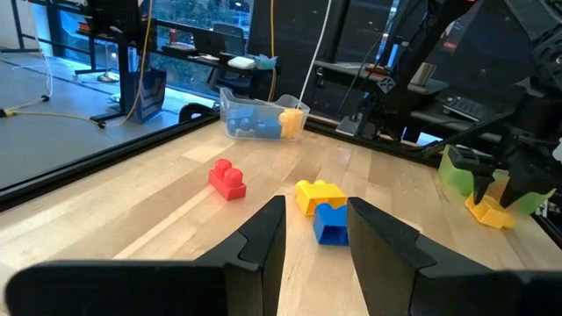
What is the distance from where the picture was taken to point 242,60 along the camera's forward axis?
2.092 metres

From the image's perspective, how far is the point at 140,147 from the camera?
19.37 inches

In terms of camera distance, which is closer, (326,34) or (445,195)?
(445,195)

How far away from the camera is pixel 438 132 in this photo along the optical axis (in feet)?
3.105

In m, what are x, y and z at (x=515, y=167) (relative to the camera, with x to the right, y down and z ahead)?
(0.352, 0.010, 0.426)

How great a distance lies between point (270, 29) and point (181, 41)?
3.320ft

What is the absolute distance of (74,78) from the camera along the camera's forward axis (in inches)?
137.20

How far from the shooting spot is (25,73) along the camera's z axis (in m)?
3.340

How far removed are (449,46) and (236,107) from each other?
1.159 metres

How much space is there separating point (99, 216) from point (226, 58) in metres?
1.952

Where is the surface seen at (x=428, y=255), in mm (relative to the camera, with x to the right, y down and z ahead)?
(32, 21, 62)

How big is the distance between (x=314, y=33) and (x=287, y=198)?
2.835 meters

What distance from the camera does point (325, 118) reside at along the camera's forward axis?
88.8cm

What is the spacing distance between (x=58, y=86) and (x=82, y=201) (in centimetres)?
374.6

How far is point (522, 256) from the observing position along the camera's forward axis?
0.427 metres

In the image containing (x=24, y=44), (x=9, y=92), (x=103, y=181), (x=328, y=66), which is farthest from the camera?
(x=24, y=44)

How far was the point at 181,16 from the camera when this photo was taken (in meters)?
3.261

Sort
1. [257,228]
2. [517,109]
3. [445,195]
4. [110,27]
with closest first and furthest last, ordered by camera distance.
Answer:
[257,228] < [517,109] < [445,195] < [110,27]

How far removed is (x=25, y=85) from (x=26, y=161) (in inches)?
71.50

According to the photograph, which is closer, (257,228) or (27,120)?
(257,228)

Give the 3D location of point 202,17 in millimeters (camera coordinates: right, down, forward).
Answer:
(-931, -1638, 3236)

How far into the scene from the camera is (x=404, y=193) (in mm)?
543

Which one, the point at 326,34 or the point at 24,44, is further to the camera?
the point at 24,44
